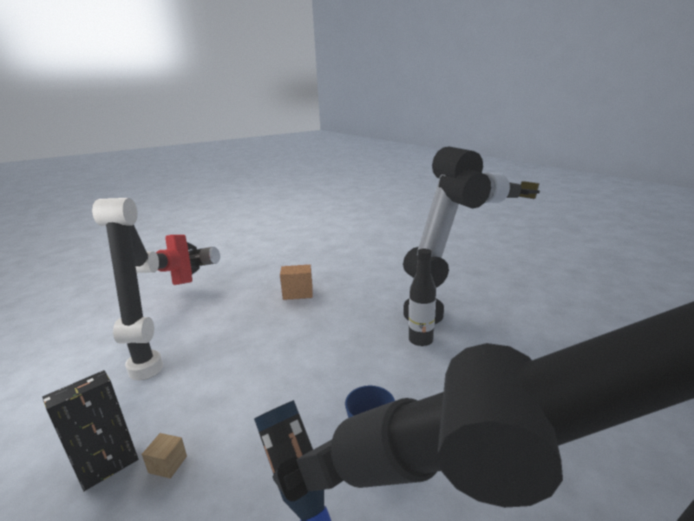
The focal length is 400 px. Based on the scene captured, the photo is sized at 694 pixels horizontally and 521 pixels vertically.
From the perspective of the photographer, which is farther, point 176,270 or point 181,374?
point 176,270

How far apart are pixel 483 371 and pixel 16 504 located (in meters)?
0.78

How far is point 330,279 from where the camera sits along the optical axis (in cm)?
128.3

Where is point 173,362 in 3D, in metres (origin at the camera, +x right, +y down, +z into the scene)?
(-0.401, 0.236, 0.923)

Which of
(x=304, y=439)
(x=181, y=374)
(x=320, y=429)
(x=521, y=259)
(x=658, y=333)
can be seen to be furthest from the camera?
(x=521, y=259)

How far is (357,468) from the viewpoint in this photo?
285 millimetres

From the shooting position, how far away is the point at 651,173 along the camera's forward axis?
7.270 ft

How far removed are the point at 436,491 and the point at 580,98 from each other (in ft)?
8.58

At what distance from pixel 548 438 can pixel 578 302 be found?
1059 millimetres

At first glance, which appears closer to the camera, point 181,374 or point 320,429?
point 320,429

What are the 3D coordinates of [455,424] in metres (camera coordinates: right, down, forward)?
(0.053, 0.079, 0.194)

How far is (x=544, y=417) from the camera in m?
0.19

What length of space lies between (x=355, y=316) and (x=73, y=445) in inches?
25.76

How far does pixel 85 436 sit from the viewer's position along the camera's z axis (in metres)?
0.61

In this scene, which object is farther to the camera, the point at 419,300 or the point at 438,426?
the point at 419,300

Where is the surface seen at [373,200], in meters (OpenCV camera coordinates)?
(0.141, -0.320, 2.117)

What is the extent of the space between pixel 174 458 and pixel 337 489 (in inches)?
10.71

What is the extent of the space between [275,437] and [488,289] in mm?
916

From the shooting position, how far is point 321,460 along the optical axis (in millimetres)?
312

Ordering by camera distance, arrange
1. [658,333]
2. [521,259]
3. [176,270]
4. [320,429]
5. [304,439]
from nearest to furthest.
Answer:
1. [658,333]
2. [304,439]
3. [320,429]
4. [176,270]
5. [521,259]

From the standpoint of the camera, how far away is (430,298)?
0.89m

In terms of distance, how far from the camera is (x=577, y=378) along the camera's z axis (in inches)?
7.86

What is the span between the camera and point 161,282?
1.31 meters
